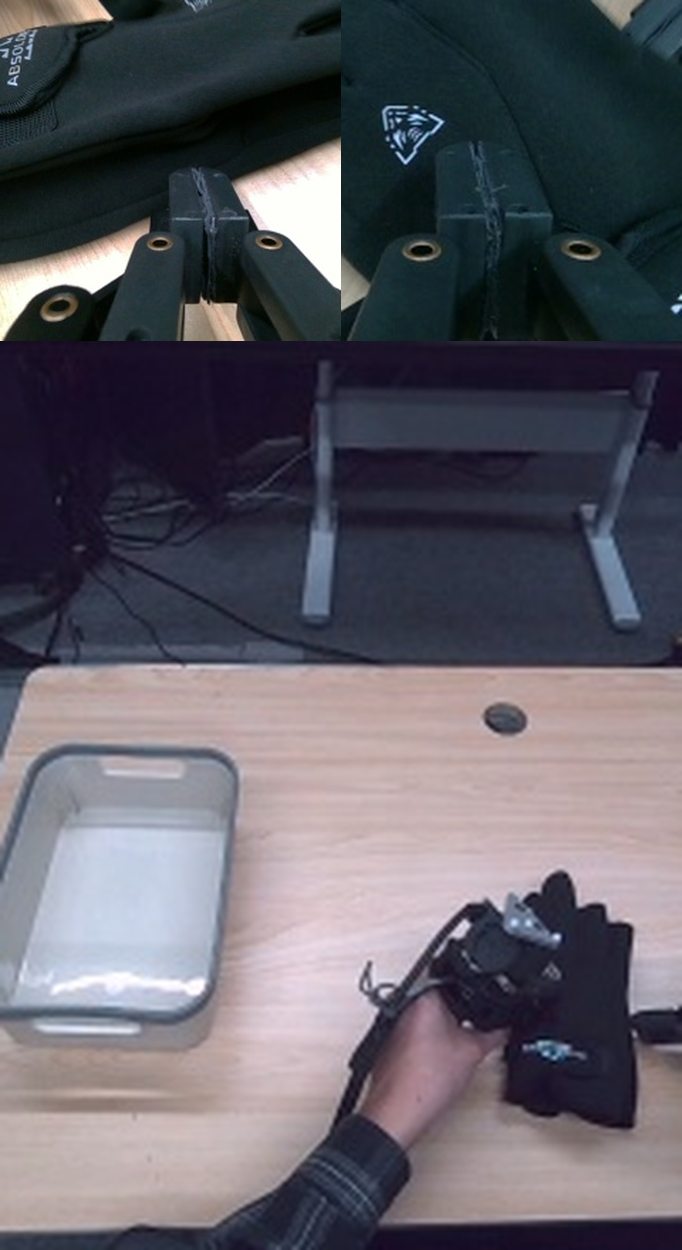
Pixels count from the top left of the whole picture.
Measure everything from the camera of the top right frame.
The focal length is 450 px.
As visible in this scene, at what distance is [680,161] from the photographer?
115mm

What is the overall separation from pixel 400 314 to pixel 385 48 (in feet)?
0.269

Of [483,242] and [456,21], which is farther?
[456,21]

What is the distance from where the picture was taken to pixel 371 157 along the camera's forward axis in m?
0.102

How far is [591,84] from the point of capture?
0.412ft

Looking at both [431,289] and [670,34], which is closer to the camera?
[431,289]

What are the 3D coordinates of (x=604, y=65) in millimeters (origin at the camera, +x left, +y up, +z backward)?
(-25, 29, -131)

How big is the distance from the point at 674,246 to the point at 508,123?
4.6 cm

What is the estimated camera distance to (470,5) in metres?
0.130

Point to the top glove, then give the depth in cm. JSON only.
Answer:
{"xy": [502, 71], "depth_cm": 12.1}

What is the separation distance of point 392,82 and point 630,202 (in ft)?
0.214

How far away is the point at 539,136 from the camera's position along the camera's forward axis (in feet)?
0.371

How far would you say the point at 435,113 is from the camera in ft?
0.360

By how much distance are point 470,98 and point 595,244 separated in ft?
0.177

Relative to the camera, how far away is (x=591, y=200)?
0.107 meters

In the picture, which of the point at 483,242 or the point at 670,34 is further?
the point at 670,34

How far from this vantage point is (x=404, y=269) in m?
0.068

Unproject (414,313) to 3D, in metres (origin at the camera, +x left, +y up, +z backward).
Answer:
(0.013, -0.019, -0.059)
